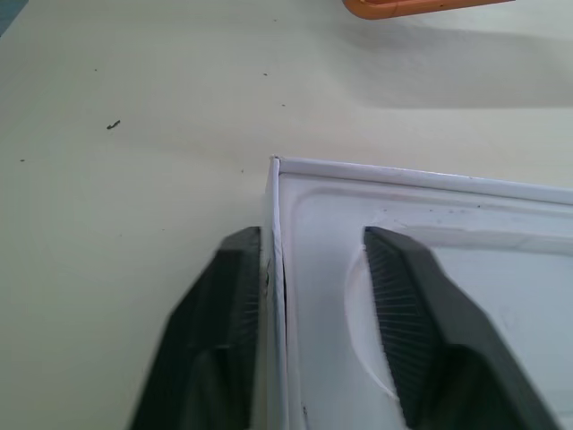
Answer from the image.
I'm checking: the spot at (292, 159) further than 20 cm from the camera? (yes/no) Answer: no
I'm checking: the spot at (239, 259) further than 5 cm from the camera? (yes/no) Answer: yes
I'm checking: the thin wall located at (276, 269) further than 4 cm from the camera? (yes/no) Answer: yes
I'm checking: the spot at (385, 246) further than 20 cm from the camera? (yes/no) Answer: no
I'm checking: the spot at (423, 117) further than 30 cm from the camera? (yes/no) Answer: no
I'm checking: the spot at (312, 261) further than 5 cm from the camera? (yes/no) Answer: yes
